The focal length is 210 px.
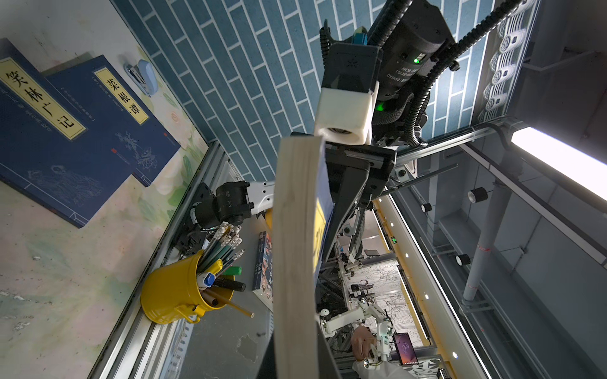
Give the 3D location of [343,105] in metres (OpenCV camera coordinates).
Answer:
(0.024, -0.048, 0.108)

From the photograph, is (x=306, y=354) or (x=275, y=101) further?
(x=275, y=101)

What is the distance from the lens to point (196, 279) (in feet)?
1.030

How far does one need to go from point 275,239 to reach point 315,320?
0.082 ft

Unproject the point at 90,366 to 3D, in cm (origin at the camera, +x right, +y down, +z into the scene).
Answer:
(-25.6, 18.5, 26.4)

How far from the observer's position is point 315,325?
2.44 inches

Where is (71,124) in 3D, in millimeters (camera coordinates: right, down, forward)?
(-321, -112, 305)

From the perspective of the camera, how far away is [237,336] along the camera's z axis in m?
0.546

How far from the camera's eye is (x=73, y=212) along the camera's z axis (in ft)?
0.929

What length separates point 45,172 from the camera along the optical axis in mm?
266

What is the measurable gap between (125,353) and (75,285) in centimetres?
11.4

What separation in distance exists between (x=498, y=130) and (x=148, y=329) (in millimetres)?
1039

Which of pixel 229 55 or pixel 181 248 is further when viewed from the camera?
pixel 229 55

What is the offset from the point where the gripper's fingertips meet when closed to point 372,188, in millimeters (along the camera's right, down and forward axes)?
(71, -67, 100)

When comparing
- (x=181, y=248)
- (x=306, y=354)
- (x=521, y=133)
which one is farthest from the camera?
(x=521, y=133)

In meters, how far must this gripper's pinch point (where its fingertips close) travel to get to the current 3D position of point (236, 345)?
0.535

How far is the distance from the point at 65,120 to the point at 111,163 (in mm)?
70

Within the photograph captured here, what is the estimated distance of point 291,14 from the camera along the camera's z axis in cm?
52.4

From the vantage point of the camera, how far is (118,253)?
13.10 inches

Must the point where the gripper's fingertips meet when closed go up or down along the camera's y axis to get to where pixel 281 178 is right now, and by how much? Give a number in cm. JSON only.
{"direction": "up", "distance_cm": 5.9}

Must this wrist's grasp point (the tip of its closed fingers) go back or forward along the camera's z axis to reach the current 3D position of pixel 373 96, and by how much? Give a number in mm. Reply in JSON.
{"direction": "forward", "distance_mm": 24}

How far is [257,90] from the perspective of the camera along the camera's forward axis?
24.94 inches

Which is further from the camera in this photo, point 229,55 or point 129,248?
point 229,55

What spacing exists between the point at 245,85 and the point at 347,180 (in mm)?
577

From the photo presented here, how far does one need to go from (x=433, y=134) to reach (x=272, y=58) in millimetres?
585

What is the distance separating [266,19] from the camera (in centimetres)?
52.9

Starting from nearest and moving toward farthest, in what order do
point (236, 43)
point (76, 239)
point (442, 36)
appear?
point (442, 36) → point (76, 239) → point (236, 43)
